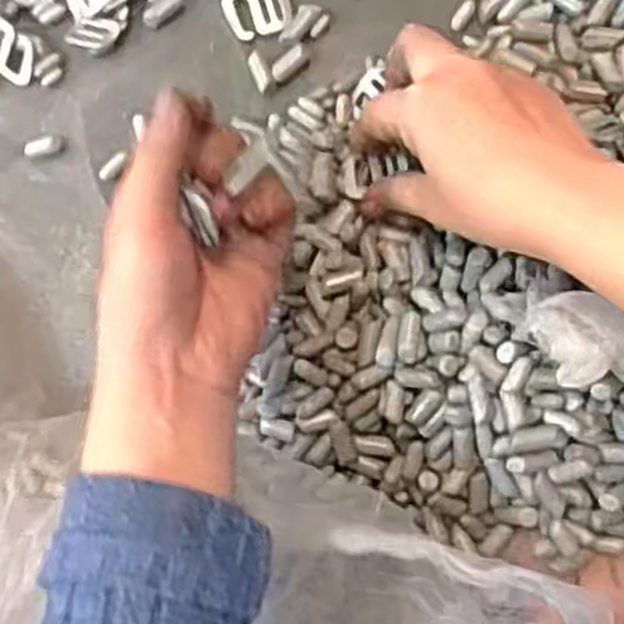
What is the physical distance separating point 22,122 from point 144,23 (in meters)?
0.084

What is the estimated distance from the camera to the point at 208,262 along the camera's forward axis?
0.363 meters

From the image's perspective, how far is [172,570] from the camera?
1.017 ft

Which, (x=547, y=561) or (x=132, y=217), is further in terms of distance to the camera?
(x=547, y=561)

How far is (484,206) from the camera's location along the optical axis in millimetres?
332

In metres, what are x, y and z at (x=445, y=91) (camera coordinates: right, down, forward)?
(0.054, -0.088, 0.345)

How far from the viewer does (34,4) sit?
0.476 meters

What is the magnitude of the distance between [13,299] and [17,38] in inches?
5.29

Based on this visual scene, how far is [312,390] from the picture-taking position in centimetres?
40.8

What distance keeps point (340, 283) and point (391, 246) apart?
0.097 feet

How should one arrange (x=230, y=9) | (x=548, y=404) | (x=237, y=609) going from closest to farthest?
(x=237, y=609)
(x=548, y=404)
(x=230, y=9)

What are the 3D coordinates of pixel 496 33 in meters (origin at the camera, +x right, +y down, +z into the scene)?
(0.094, -0.141, 0.432)

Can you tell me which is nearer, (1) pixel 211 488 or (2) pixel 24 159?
(1) pixel 211 488

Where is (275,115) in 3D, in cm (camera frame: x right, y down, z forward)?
(-1.7, -9.9, 44.9)

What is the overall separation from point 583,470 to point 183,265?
19.3 centimetres

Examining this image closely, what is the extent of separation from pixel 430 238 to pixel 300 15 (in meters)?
0.138

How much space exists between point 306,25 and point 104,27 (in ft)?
0.335

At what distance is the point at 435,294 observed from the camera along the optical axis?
0.399 m

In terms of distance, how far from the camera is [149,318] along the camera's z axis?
0.338 meters

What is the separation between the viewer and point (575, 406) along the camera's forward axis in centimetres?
36.8

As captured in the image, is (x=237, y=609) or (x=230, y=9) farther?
(x=230, y=9)

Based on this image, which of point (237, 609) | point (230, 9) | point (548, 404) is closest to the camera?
point (237, 609)

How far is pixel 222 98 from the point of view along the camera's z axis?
0.456m
